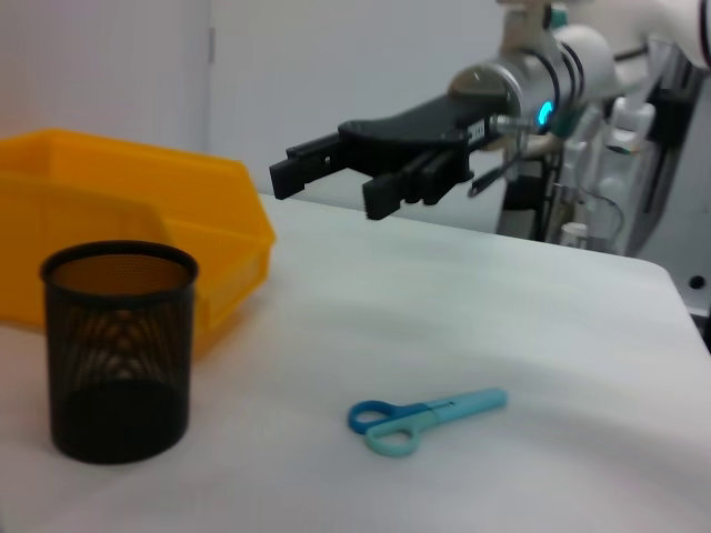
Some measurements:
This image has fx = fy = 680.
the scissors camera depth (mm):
442
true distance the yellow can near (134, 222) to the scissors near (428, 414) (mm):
230
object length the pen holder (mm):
129
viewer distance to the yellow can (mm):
448
